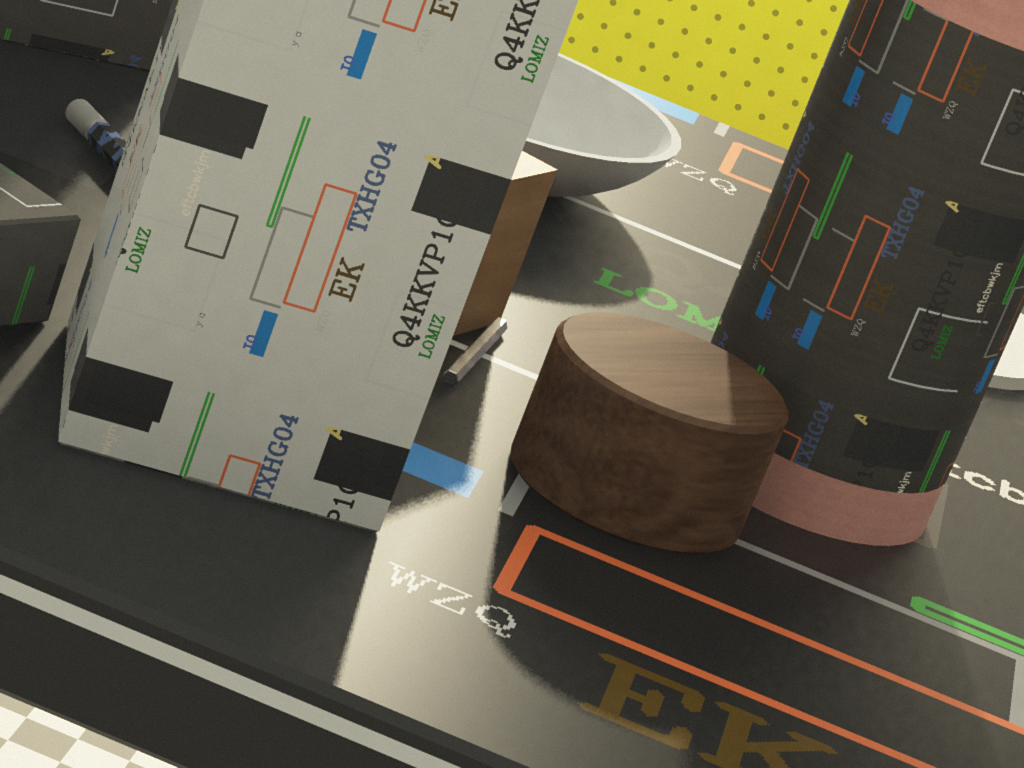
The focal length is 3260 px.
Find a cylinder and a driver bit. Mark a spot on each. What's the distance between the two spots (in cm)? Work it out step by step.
Cylinder: pixel (648, 433), depth ≈ 73.6 cm
Driver bit: pixel (474, 352), depth ≈ 81.3 cm
Offset across the image ≈ 4.5 cm
Depth offset = 81.3 - 73.6 = 7.7 cm
Total distance = √(offset across the image² + depth offset²) = √(4.5² + 7.7²) = 8.9 cm
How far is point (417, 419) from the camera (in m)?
0.69
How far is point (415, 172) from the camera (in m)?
0.67
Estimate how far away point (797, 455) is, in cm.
78.8
